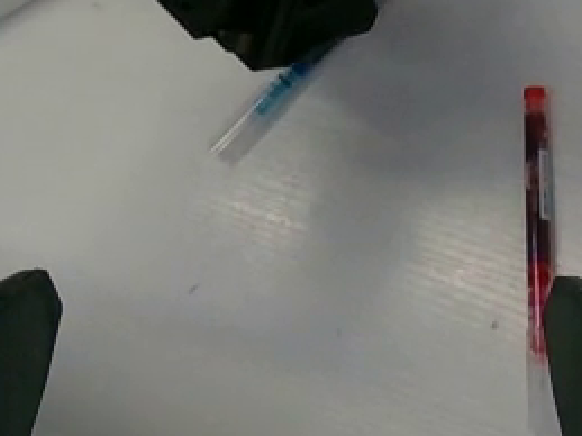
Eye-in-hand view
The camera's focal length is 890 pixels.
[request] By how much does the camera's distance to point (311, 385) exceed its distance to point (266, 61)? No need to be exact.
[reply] It's 0.05 m deeper.
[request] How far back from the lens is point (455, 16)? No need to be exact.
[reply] About 0.40 m.
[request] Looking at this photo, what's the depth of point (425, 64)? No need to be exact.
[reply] 0.40 m from the camera.
